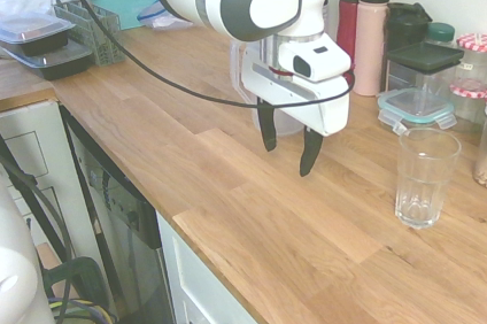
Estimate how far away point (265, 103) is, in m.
0.688
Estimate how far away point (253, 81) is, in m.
0.682
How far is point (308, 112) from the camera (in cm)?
60.0
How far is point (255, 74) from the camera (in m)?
0.671
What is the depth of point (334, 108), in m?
0.572
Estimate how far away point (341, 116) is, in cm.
58.6
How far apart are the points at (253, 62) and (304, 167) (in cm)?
17.3
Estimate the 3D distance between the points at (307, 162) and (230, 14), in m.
0.264
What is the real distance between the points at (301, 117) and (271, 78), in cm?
7.8
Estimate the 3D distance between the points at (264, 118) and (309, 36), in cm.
18.3
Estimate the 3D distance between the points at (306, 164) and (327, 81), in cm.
14.7
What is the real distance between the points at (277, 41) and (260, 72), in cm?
10.6
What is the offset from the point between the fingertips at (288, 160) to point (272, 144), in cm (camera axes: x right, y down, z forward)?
-2.7, -2.5, 2.0
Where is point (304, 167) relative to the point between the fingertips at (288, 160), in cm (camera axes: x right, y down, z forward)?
2.5, 0.7, -4.8
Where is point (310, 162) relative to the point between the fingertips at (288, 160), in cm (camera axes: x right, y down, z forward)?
3.3, 0.1, -4.6
